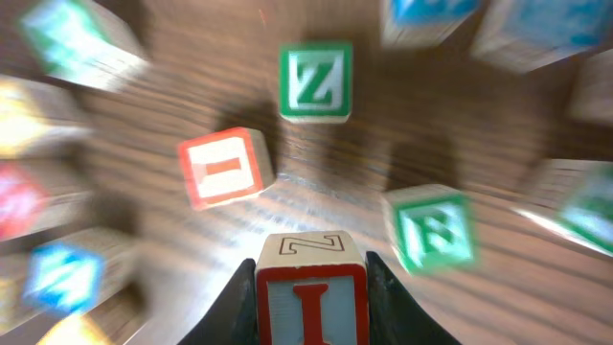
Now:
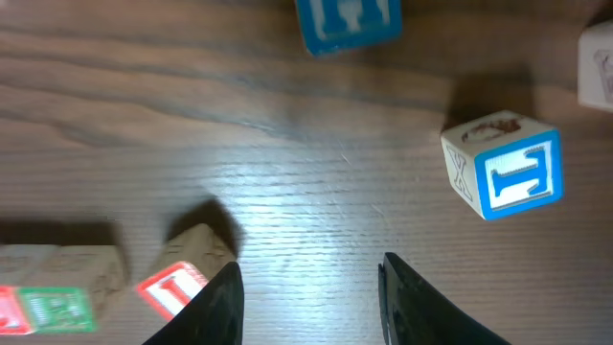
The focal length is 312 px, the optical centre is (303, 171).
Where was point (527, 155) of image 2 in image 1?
out of view
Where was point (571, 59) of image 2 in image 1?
out of view
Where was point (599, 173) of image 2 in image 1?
out of view
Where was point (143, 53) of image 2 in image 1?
[533, 299]
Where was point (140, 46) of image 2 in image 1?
[533, 294]
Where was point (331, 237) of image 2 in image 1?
out of view
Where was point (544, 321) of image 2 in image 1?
out of view
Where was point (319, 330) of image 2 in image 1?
out of view
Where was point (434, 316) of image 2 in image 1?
on the gripper
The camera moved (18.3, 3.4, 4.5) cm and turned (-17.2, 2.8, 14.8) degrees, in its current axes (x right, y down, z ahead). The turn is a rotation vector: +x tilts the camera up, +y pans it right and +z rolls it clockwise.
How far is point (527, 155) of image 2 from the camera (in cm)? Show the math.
Same point in image 1: out of view, so can't triangulate
Estimated depth ≈ 11.1 cm
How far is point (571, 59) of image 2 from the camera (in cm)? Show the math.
Same point in image 1: out of view, so can't triangulate
Estimated depth ≈ 12.7 cm
